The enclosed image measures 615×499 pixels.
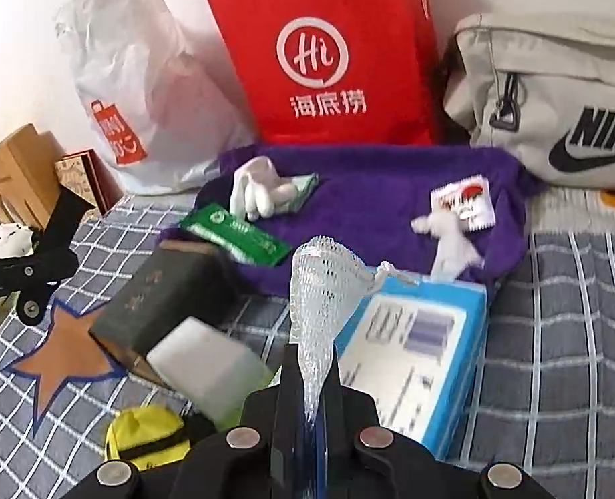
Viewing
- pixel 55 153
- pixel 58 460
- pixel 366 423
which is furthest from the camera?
pixel 55 153

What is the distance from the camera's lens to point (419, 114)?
1.403ft

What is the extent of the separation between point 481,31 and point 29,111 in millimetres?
1068

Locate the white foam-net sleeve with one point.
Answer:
(318, 291)

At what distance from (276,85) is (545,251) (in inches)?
13.96

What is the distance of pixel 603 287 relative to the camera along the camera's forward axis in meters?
0.276

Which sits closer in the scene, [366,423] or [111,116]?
[366,423]

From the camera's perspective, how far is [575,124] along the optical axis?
1.078 ft

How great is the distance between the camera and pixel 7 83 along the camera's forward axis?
832 millimetres

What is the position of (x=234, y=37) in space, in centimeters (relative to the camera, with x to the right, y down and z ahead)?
(-8.8, -25.6, 44.5)

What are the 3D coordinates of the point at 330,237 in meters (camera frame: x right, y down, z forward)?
(0.024, -0.012, 0.417)

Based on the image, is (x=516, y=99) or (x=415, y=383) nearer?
(x=415, y=383)

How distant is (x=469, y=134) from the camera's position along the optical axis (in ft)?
1.550

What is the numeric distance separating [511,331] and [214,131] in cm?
43.1

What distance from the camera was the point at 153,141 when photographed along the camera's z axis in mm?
496

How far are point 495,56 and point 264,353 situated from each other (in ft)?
1.198

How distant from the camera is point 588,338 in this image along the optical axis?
0.790ft

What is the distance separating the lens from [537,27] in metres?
0.314
